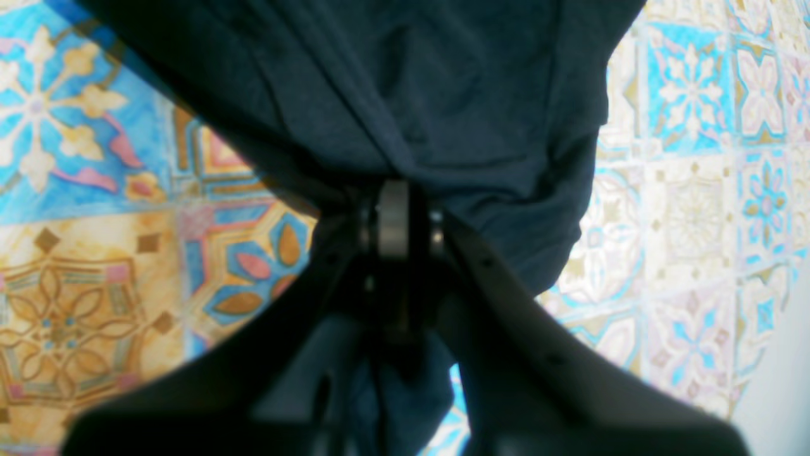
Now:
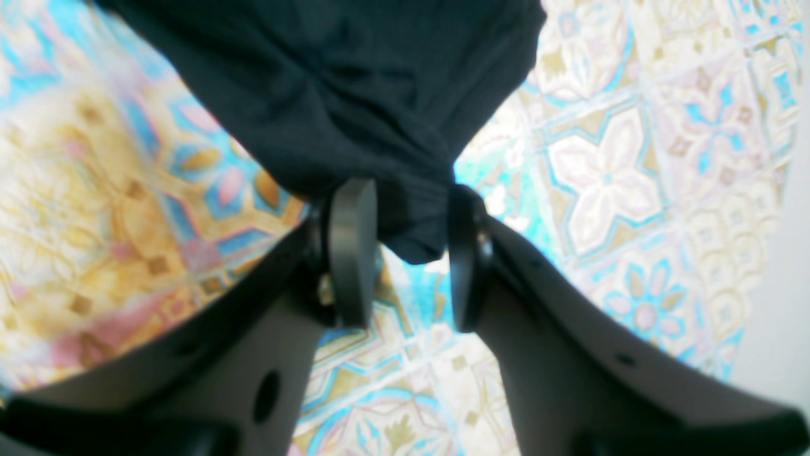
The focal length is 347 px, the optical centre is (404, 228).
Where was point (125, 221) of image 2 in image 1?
[142, 353]
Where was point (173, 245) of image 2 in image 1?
hidden
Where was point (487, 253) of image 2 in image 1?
on the gripper
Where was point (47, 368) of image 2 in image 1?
out of view
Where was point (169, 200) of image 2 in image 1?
[194, 338]
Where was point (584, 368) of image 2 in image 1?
on the gripper
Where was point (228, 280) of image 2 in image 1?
hidden
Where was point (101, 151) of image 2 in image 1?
[141, 277]
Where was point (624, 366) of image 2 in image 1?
on the gripper
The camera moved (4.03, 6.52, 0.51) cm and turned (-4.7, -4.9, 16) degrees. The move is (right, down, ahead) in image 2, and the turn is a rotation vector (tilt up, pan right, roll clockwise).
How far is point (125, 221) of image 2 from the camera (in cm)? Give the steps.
Match in image 1: (142, 353)
Lens distortion: small
Without the rotation = (142, 353) rotated by (4.7, 4.9, -16) degrees = (229, 374)
Parallax in y = 374 - 221 = 153 px
Pixels from centre = 374 - 228 = 146 px
Depth = (focal length × move down - pixels from centre × move ahead) / parallax = (347 × 6.52 - 146 × 0.51) / 153 = (2262.44 - 74.46) / 153 = 2187.98 / 153 = 14.3 cm
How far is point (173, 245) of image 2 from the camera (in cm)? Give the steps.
Match in image 1: hidden, so can't triangulate
Depth ≈ 14.9 cm
